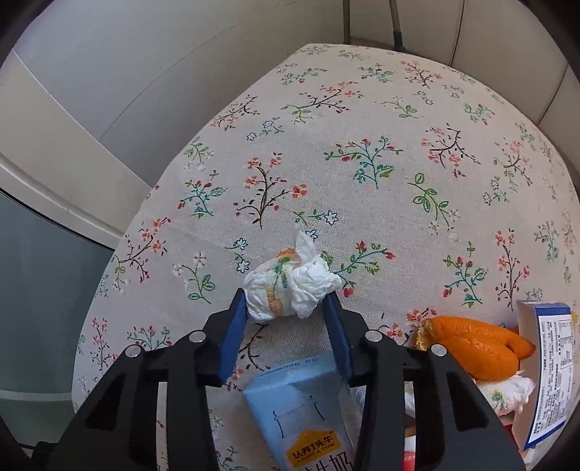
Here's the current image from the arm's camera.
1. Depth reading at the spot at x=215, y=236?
146 mm
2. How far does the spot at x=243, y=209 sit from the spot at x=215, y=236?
27 mm
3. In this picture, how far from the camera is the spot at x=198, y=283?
139 mm
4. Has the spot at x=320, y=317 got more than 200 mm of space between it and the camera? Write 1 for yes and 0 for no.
0
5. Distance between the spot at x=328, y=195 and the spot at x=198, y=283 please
103 mm
